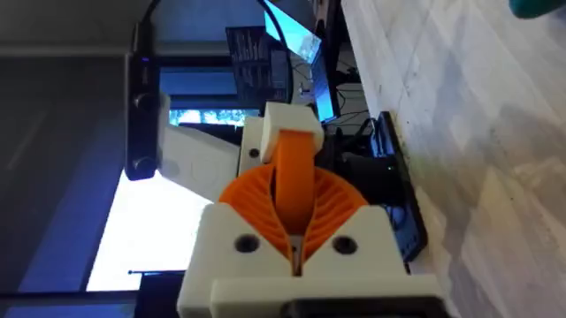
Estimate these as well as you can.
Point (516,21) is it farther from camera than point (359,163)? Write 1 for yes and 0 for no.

0

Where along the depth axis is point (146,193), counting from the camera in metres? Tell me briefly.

2.351 meters or so.

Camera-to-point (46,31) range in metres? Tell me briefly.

The camera is 3.085 meters from point (46,31).

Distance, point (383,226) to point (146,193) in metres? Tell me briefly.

Estimated: 2.481 meters.

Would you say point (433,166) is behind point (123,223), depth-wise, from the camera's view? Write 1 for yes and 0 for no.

0

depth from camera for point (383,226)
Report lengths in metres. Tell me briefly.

Its depth is about 0.122 meters.

